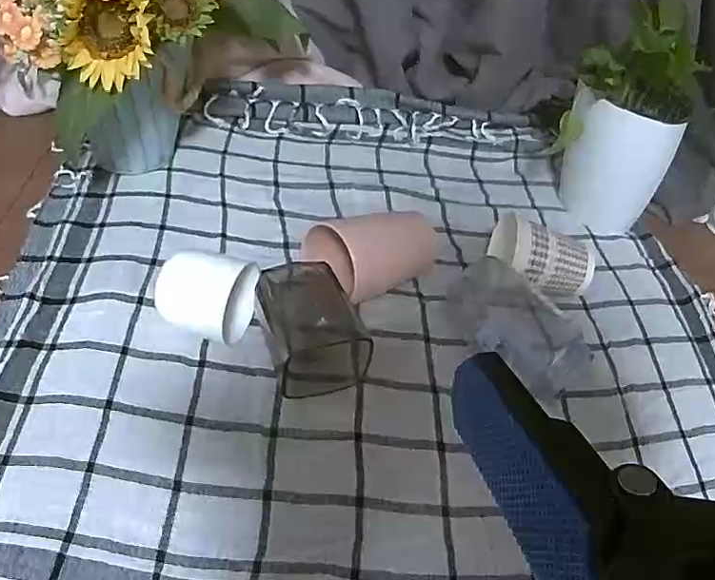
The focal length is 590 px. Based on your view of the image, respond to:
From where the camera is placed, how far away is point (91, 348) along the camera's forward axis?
1.382 ft

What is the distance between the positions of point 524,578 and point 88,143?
24.89 inches

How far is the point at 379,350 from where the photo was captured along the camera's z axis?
477 mm

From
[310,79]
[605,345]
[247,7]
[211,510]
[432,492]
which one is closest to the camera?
[211,510]

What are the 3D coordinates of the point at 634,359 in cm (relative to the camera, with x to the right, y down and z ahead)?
(26.3, 7.3, 50.7)

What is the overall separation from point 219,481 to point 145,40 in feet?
1.12

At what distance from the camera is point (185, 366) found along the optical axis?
1.411 ft

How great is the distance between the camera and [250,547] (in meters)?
0.34

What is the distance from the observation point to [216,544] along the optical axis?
1.095 feet

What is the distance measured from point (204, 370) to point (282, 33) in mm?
380

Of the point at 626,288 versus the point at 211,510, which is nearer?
the point at 211,510

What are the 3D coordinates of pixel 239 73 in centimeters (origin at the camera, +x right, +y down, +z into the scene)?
(-14.5, -27.5, 69.8)

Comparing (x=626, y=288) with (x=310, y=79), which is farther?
(x=310, y=79)

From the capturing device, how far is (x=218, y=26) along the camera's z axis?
24.15 inches

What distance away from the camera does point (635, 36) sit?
502 millimetres

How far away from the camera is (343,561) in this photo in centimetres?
34.1

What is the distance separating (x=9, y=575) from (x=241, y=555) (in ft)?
0.47

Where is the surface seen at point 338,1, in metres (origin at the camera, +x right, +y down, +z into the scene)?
(-0.012, -0.355, 0.667)

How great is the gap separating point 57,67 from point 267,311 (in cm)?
27.7

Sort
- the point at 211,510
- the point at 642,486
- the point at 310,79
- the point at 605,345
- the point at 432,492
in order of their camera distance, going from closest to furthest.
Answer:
1. the point at 642,486
2. the point at 211,510
3. the point at 432,492
4. the point at 605,345
5. the point at 310,79

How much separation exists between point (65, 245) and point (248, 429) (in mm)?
259

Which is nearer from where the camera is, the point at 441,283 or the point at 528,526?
the point at 528,526

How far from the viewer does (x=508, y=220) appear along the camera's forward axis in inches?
21.35
